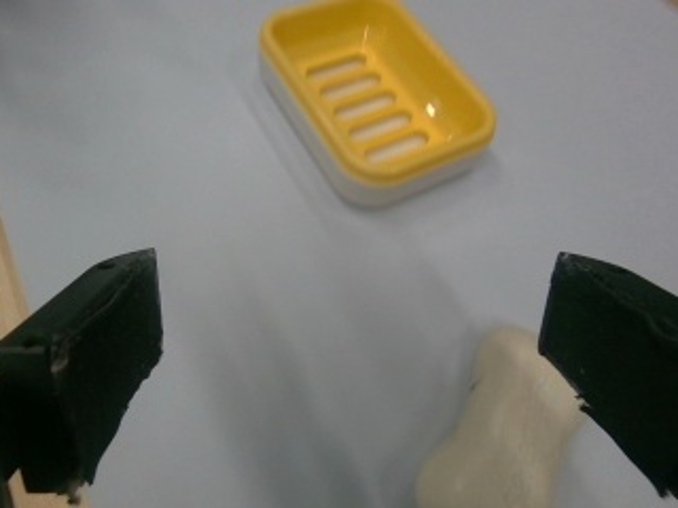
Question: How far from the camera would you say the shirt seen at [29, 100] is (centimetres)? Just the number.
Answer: shirt not visible

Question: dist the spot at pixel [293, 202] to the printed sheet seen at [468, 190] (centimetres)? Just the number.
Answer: not in the image

